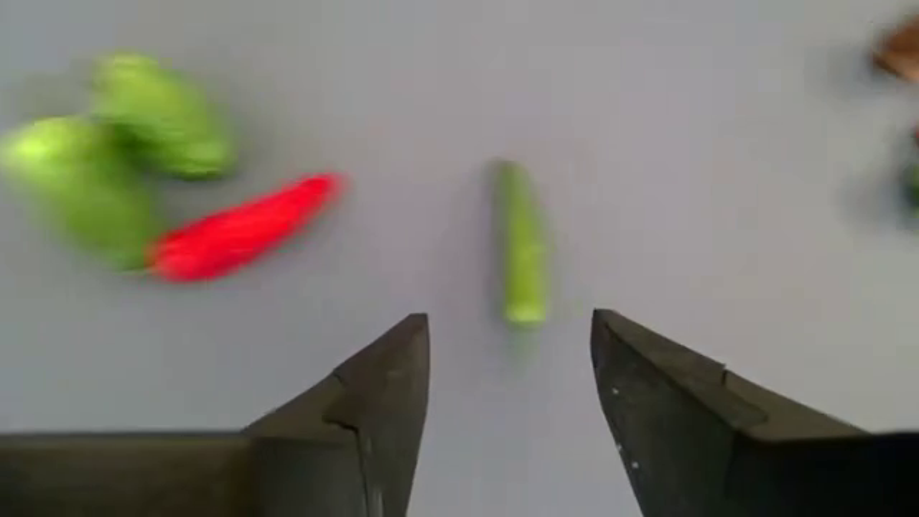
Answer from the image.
Question: Suppose the red pepper located at (x=237, y=231) is moved to where the thin green pod now sits. Which way does it go in the image, right or left?
Answer: right

Question: Is the thin green pod the wrong answer to 'which is more to the right in this image, the thin green pod or the red pepper located at (x=237, y=231)?'
Answer: no

